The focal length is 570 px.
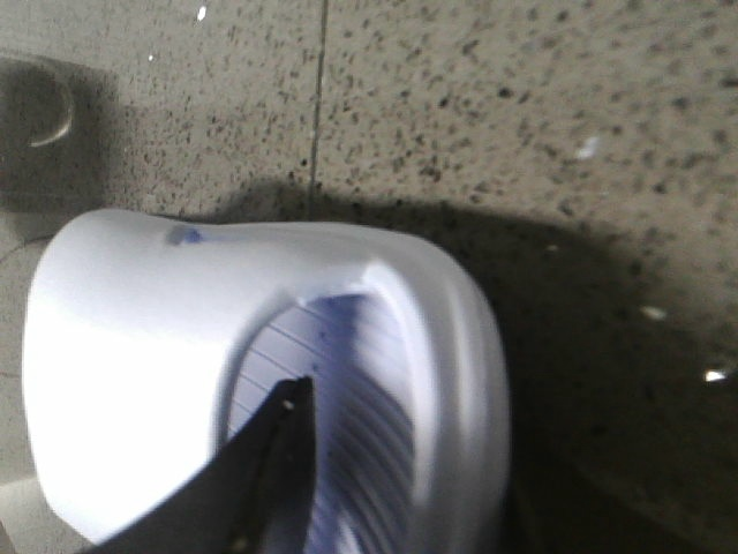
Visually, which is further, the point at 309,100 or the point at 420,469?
the point at 309,100

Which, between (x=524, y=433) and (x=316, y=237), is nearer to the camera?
(x=524, y=433)

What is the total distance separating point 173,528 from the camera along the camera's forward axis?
0.067 meters

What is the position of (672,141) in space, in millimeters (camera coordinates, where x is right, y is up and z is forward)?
(53, 21, 98)

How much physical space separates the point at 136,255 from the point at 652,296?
0.127m

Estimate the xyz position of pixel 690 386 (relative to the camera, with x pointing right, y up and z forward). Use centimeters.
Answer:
(5.5, -2.1, 9.6)

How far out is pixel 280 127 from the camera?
0.572 feet

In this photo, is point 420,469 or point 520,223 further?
point 520,223

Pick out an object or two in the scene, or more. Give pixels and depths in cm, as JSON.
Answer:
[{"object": "ribbed footbed", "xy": [369, 404], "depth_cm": 11.5}]

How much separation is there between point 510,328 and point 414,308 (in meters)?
0.032

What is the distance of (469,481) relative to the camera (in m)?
0.086

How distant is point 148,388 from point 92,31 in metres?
0.214

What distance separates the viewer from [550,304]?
0.114 metres

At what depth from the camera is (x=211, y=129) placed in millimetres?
202

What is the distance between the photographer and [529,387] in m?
0.117

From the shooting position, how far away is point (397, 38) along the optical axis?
14.1 cm

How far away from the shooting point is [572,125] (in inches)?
4.33
